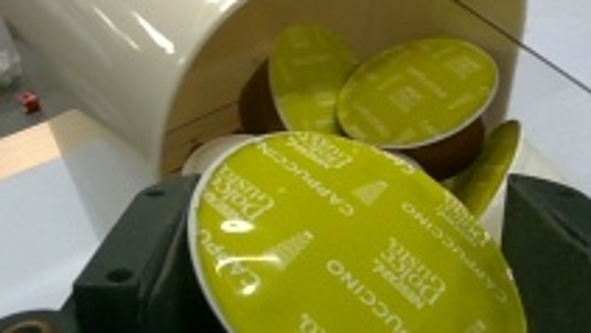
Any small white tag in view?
No
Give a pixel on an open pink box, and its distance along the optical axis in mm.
I can't spot any open pink box.
